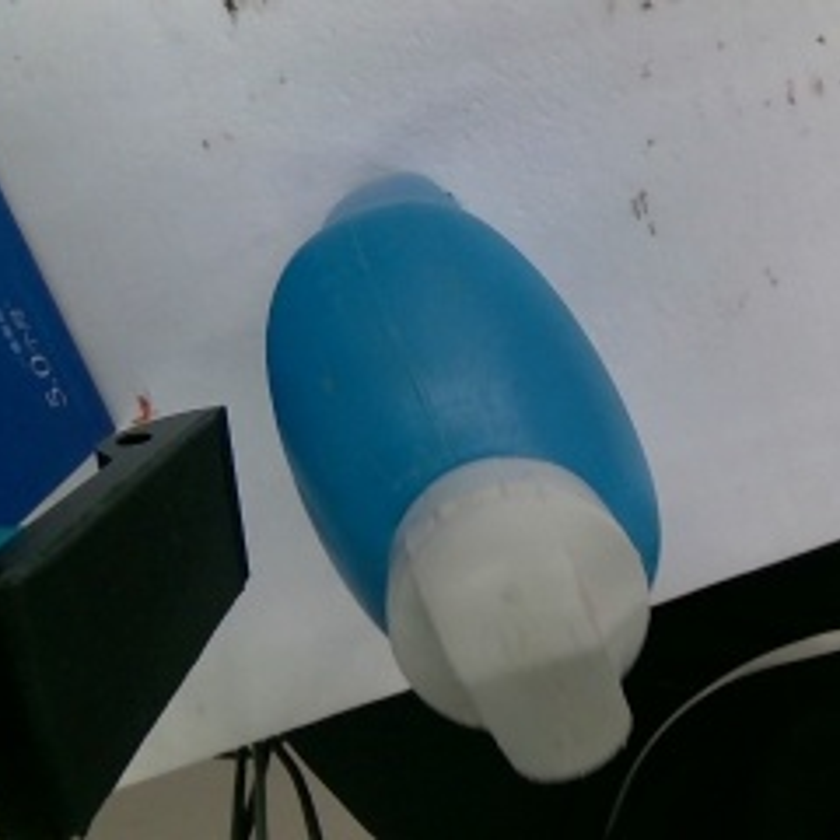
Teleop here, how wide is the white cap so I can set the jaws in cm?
3.1 centimetres
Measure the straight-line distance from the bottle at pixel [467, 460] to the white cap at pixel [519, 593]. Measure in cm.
2.1 centimetres
